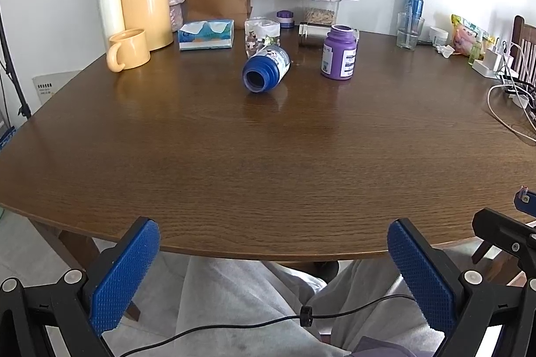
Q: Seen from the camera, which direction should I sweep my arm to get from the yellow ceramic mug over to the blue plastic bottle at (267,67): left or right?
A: Right.
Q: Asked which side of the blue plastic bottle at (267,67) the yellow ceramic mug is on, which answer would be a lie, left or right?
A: Right.
